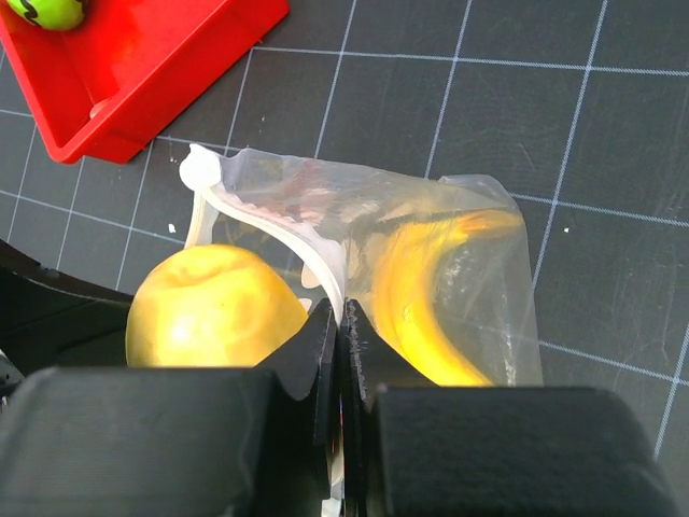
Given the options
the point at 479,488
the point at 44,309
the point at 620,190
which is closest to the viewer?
the point at 479,488

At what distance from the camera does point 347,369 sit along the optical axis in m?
0.10

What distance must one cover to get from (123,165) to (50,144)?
8.0 cm

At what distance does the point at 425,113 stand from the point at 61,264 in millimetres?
463

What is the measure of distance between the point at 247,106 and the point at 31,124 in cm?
33.7

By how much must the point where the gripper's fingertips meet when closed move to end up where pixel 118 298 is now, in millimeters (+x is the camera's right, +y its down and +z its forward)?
(-90, -1, 22)

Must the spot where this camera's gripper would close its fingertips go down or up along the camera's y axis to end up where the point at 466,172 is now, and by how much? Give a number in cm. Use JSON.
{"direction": "up", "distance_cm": 8.9}

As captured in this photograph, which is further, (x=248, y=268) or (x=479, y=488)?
(x=248, y=268)

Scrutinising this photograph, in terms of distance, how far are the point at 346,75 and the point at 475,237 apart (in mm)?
197

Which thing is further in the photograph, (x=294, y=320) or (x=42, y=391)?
(x=294, y=320)

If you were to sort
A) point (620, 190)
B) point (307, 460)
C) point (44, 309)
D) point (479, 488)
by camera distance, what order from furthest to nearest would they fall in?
point (620, 190) > point (44, 309) > point (307, 460) > point (479, 488)

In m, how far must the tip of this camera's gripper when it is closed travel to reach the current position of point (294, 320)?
0.02

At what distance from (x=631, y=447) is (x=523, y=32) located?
1.286ft

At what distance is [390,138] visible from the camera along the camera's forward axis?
1.240 feet

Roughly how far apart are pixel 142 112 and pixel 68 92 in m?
0.14

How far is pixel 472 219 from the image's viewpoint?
336 mm

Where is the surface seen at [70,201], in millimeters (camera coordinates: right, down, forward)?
(-341, -69, 516)

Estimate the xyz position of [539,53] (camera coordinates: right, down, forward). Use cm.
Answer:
(15.7, -16.6, 33.9)

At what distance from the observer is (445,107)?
36.3 cm

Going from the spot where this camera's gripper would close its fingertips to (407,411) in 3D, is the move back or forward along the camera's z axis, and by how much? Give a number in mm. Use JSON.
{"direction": "back", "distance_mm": 117}

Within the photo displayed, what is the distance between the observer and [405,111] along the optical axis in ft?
1.23

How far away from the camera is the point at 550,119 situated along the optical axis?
33.2 cm

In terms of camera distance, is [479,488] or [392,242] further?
[392,242]

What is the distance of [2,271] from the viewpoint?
0.14 meters

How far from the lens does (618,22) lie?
320 millimetres

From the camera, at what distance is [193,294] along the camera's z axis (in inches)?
5.81

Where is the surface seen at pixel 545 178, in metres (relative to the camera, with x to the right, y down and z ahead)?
(0.157, -0.063, 0.331)
